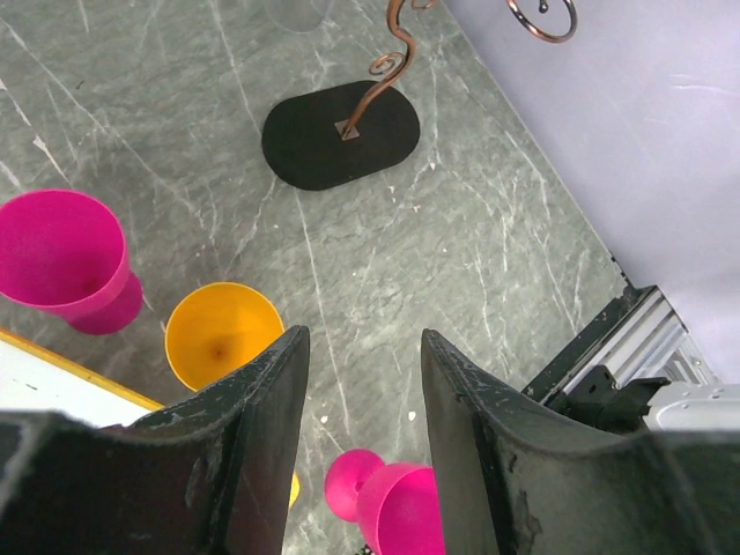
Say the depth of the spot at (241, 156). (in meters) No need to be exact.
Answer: 0.53 meters.
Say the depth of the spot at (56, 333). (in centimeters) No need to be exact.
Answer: 43 centimeters.
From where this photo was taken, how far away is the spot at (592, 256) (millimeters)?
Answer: 703 millimeters.
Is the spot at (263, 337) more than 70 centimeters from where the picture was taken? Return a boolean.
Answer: False
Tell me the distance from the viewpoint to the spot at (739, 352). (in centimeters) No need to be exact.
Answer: 69 centimeters.
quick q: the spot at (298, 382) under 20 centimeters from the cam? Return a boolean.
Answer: True
